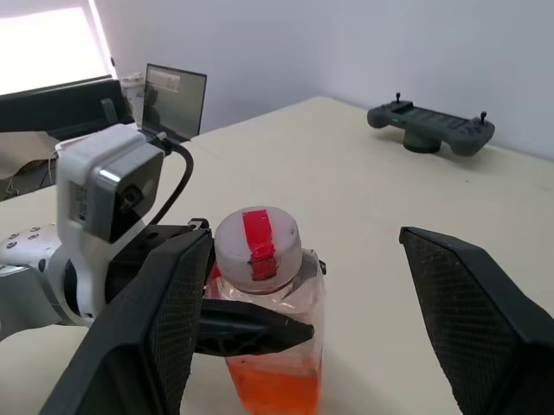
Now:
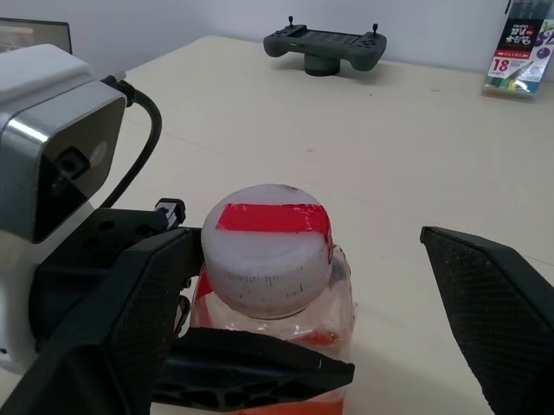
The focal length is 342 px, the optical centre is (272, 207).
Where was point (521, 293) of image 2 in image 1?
on the gripper
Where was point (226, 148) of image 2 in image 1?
[308, 211]
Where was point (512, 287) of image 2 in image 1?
on the gripper
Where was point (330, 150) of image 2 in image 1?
hidden
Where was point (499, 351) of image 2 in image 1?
on the gripper
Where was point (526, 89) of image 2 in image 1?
out of view
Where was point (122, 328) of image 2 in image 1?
on the gripper
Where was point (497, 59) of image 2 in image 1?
out of view
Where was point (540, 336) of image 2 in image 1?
on the gripper
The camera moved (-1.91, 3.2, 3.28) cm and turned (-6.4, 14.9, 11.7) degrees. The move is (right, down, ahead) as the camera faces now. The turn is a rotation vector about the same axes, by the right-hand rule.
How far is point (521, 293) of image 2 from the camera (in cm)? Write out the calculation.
In image 1: it moves with the camera, so can't triangulate
Depth by eye: about 6.3 cm
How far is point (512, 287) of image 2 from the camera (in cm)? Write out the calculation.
In image 1: it moves with the camera, so can't triangulate
Depth by eye: about 6.5 cm
